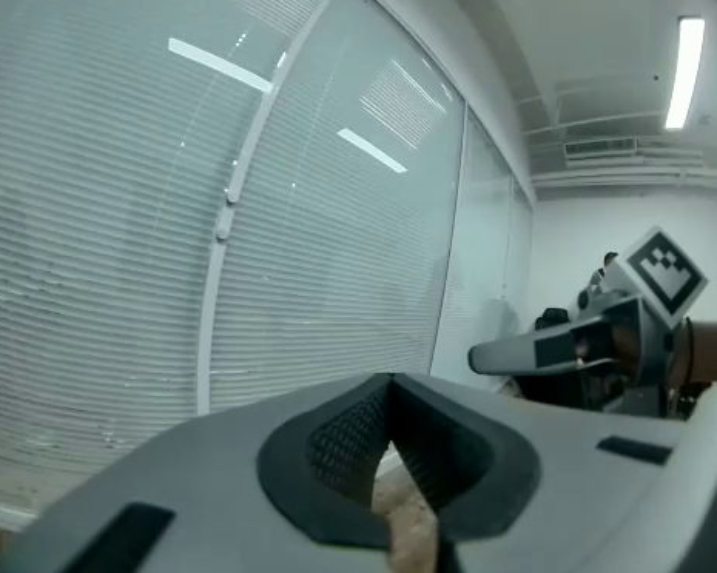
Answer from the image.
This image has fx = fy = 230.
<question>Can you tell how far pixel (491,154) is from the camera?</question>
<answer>1.61 metres</answer>
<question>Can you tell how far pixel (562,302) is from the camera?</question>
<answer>2.61 metres</answer>
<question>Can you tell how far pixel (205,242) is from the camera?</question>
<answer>0.57 metres</answer>
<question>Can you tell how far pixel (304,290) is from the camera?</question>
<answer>0.77 metres</answer>
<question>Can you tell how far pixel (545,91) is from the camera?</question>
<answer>1.60 metres</answer>
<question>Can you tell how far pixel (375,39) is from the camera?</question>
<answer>0.74 metres</answer>
